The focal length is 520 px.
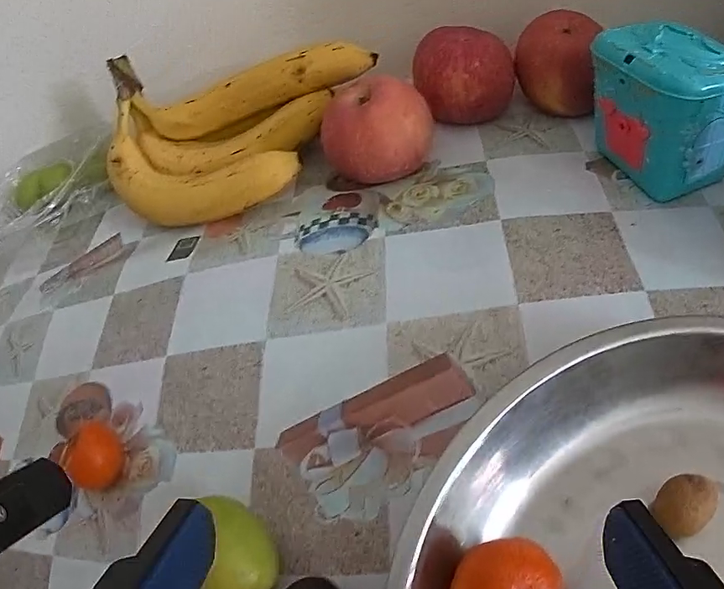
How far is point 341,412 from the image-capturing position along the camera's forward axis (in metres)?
0.24

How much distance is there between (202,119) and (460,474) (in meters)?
0.32

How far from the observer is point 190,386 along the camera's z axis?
0.892 ft

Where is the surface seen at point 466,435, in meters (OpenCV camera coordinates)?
(0.038, 0.051, 0.179)

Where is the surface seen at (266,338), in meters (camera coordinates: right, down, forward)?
(-0.052, 0.023, 0.276)

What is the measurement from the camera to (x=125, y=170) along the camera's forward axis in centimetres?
36.5

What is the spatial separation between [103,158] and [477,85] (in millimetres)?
321

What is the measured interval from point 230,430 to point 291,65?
25.3 centimetres

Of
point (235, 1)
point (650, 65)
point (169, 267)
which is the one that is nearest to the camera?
point (650, 65)

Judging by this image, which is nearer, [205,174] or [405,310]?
[405,310]

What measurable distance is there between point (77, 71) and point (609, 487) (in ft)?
1.76

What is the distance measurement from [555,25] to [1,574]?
0.51 m

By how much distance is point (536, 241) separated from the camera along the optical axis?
0.27m

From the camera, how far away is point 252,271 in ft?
1.02

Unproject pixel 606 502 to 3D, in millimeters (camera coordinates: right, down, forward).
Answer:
(97, 81, 175)

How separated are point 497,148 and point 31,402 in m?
0.37

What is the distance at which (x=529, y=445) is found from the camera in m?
0.19

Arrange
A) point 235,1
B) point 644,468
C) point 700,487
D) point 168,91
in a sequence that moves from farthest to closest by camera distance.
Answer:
1. point 168,91
2. point 235,1
3. point 644,468
4. point 700,487

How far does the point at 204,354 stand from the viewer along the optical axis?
28.2 centimetres

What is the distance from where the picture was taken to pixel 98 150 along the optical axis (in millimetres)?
407

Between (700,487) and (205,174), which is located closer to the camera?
(700,487)

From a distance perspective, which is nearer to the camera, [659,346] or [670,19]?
[659,346]

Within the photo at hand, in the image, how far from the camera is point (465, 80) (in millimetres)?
323
